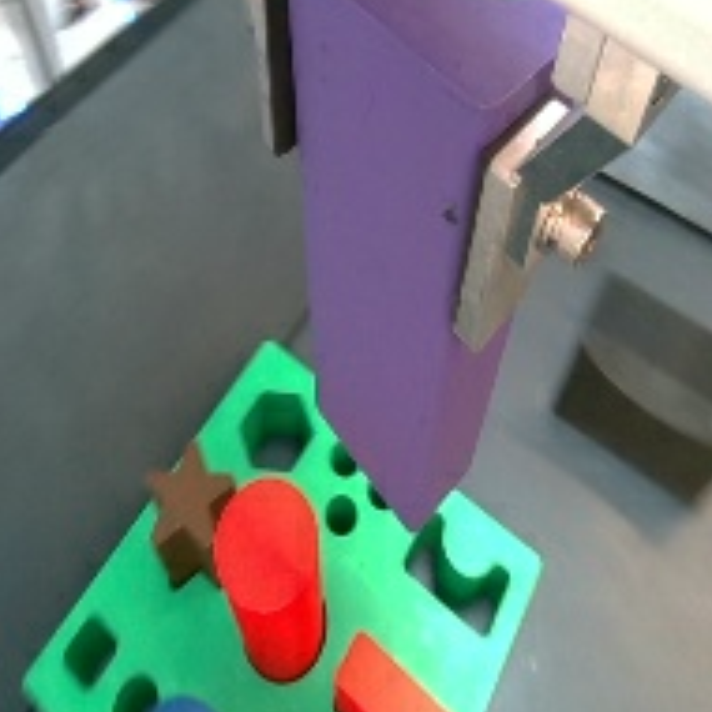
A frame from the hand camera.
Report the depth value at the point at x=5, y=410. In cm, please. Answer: Around 36.8 cm.
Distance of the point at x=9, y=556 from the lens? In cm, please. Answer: Maybe 37.1 cm.
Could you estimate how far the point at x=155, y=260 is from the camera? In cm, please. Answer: Roughly 42.9 cm from the viewpoint.
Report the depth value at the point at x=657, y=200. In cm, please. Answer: It's roughly 58.2 cm from the lens.
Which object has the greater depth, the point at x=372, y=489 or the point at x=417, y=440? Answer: The more distant is the point at x=372, y=489.
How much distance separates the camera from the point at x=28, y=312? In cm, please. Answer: 37.5 cm from the camera.
